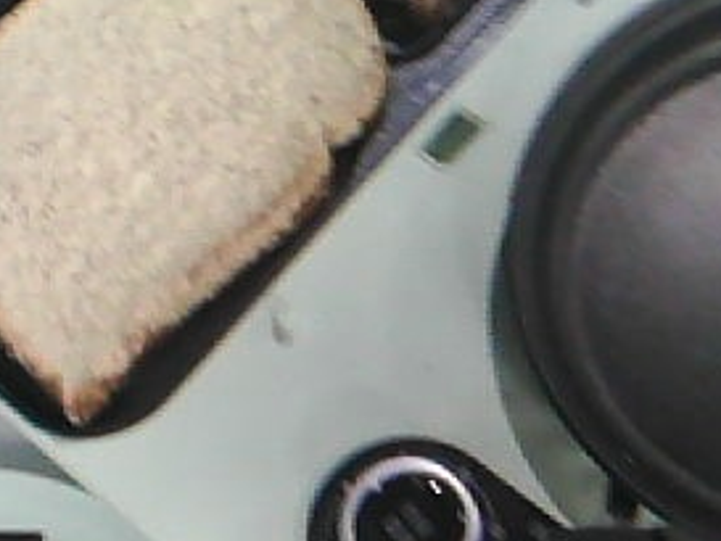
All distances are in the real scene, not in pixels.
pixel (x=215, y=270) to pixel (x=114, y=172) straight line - 3.9 cm
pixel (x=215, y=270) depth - 33.2 cm
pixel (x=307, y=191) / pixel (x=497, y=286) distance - 5.5 cm
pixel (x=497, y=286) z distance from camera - 33.7 cm
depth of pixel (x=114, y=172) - 34.1 cm
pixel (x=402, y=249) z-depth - 34.2 cm
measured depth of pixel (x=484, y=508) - 30.1 cm
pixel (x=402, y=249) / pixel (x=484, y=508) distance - 7.5 cm
